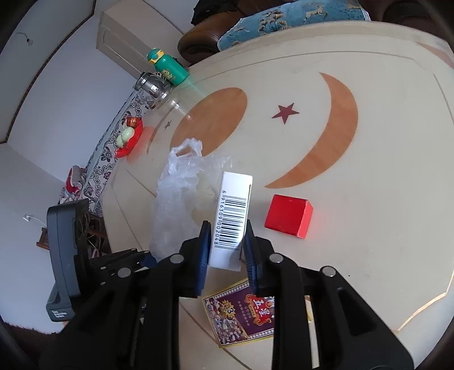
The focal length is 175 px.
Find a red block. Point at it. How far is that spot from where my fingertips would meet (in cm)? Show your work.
Where the fingertips would meet: pixel (228, 230), depth ~ 12.9 cm
Red block: pixel (288, 216), depth ~ 12.7 cm
Ahead = object depth - fingertip depth = 12.7 - 12.9 = -0.2 cm
Right of the fingertips ~ 4.6 cm
Down from the fingertips ~ -1.1 cm
Total distance = sqrt(ahead**2 + right**2 + down**2) = sqrt((-0.2)**2 + 4.6**2 + (-1.1)**2) = 4.7 cm
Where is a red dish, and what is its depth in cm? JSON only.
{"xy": [129, 136], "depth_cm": 59.0}
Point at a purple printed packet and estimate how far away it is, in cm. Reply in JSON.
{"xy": [241, 313], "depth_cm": 11.8}
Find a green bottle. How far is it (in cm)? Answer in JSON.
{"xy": [167, 66], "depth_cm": 55.9}
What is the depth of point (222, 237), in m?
0.10
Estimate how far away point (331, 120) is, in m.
0.17
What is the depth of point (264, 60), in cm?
31.3
